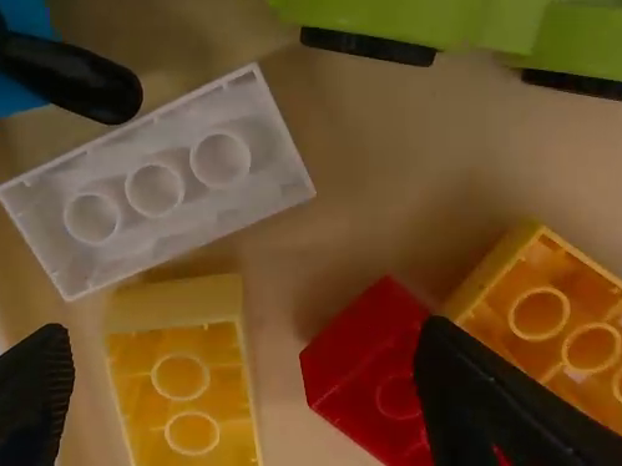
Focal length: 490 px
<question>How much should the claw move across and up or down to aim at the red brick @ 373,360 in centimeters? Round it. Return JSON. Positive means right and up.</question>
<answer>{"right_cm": 3, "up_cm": -2}</answer>
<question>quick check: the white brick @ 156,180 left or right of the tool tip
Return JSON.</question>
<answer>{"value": "left"}</answer>
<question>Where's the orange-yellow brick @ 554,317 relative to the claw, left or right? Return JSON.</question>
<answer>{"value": "right"}</answer>
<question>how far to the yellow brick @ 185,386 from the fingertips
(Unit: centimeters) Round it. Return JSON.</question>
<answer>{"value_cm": 3}</answer>
